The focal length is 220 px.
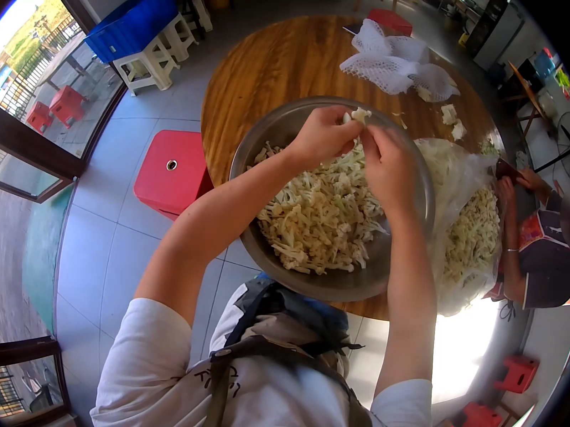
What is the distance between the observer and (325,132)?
0.252 meters

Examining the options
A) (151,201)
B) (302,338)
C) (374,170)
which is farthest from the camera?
(151,201)

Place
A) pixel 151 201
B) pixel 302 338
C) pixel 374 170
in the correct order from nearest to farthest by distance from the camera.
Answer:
1. pixel 374 170
2. pixel 302 338
3. pixel 151 201

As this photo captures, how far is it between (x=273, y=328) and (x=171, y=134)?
0.739m

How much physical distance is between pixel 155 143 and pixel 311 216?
685 millimetres

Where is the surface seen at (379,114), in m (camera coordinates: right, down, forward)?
(0.190, -0.195, 0.373)

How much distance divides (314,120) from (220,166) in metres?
0.256

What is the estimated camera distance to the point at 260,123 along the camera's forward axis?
0.347 m

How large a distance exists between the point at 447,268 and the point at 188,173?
784mm

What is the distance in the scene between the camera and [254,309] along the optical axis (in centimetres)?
45.7

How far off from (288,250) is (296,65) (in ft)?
1.684

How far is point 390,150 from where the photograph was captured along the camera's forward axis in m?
0.229

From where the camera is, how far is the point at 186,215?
25.2 centimetres

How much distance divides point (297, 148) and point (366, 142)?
9.5 centimetres

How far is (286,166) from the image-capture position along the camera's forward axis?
266mm

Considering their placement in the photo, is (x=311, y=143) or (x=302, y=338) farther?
(x=302, y=338)

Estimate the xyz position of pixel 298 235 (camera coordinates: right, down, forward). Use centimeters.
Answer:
(2.1, 3.6, 35.1)

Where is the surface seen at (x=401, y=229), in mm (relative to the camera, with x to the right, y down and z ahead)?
(148, 19, 248)

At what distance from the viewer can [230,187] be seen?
25.9 cm

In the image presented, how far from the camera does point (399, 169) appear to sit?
0.226 meters

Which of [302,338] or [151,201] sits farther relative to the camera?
[151,201]

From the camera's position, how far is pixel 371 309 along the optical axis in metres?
0.384

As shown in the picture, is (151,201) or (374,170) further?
(151,201)
